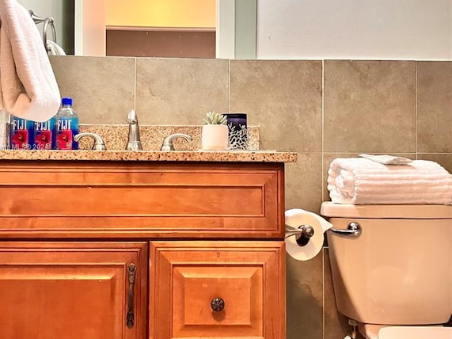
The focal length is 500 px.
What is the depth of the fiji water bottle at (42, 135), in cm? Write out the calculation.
Opposite edges: (44, 121), (43, 150)
Physical size ≈ 8.7 cm
Size in the image = √((44 - 43)² + (150 - 121)²) = 29 px
Depth = focal length · physical size / size in the image = 500 · 8.7 / 29 = 150.0 cm
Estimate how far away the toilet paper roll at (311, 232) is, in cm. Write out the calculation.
Opposite edges: (303, 209), (303, 261)
Physical size ≈ 14.2 cm
Size in the image = 261 - 209 = 52 px
Depth = focal length · physical size / size in the image = 500 · 14.2 / 52 = 136.5 cm
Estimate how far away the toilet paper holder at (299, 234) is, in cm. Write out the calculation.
Opposite edges: (285, 233), (314, 233)
Physical size ≈ 7.7 cm
Size in the image = 314 - 285 = 29 px
Depth = focal length · physical size / size in the image = 500 · 7.7 / 29 = 132.8 cm
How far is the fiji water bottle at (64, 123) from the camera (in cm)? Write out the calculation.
Opposite edges: (68, 97), (65, 149)
Physical size ≈ 16.3 cm
Size in the image = √((68 - 65)² + (149 - 97)²) = 52 px
Depth = focal length · physical size / size in the image = 500 · 16.3 / 52 = 156.7 cm
